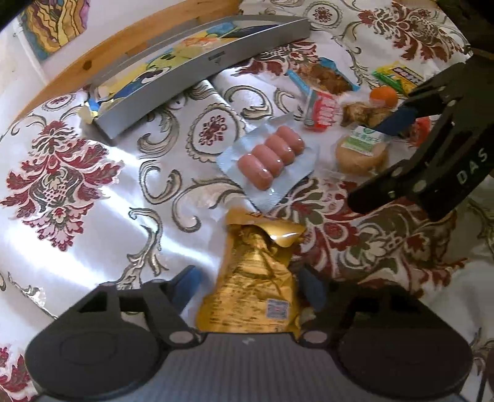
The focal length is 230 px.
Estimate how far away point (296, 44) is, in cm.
27.2
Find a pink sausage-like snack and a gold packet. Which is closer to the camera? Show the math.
Pink sausage-like snack: at (249, 165), depth ≈ 19.5 cm
Gold packet: at (254, 295), depth ≈ 13.1 cm
Compare the depths: 13.1 < 19.5
Closer to the camera: gold packet
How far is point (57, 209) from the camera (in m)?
0.17
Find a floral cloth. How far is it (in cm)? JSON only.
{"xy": [90, 212], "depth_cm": 18.2}
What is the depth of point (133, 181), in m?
0.22
